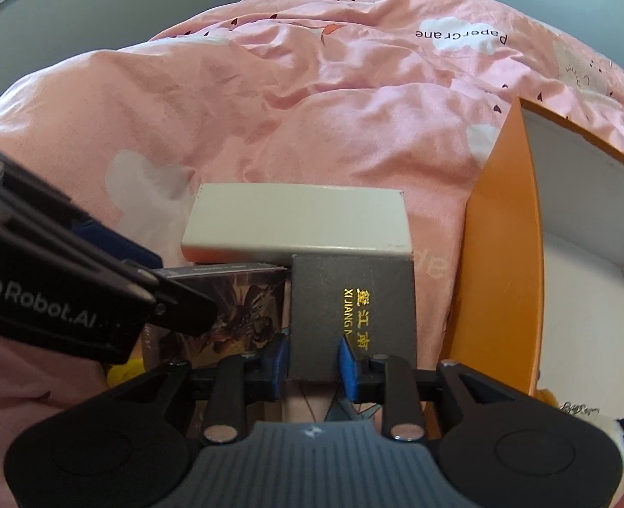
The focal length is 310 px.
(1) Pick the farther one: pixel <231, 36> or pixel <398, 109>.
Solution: That would be pixel <231, 36>.
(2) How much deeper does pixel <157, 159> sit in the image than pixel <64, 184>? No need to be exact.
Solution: The gap is 65 millimeters.
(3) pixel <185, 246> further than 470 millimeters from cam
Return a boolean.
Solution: False
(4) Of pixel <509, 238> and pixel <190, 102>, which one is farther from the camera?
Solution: pixel <190, 102>
